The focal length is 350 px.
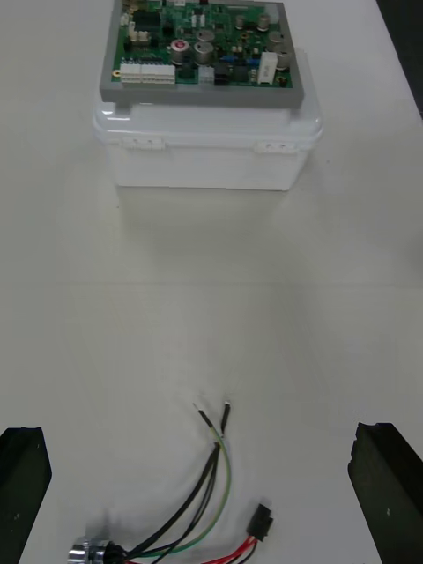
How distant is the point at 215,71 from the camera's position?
1.049ft

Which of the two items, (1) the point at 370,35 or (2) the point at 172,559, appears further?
(1) the point at 370,35

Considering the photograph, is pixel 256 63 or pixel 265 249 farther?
pixel 265 249

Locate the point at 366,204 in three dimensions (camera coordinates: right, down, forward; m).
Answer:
(0.213, -0.103, 0.466)

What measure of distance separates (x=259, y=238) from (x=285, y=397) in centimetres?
19.1

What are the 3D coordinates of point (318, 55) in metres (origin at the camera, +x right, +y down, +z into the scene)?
(0.192, -0.394, 0.598)

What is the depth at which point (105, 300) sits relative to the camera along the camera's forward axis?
0.39 metres

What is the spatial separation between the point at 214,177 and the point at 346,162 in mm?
208

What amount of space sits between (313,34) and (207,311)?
1.872ft

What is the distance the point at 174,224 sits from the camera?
434mm

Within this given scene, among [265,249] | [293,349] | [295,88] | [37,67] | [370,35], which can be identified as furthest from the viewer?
[370,35]

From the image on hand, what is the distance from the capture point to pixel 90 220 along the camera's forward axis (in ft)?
1.41

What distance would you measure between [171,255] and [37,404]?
21.2 centimetres

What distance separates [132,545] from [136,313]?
21.2cm

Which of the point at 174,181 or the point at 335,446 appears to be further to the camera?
the point at 174,181

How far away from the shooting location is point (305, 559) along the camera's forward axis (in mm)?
297

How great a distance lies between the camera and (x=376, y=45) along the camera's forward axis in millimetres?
623

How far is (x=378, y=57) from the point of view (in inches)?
23.89

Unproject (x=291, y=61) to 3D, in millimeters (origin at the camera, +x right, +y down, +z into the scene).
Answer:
(82, -219, 341)

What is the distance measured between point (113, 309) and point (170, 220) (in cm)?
13.3

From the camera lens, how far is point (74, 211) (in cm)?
43.3

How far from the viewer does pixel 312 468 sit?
0.33m

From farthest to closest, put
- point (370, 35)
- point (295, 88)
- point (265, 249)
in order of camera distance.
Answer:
1. point (370, 35)
2. point (265, 249)
3. point (295, 88)
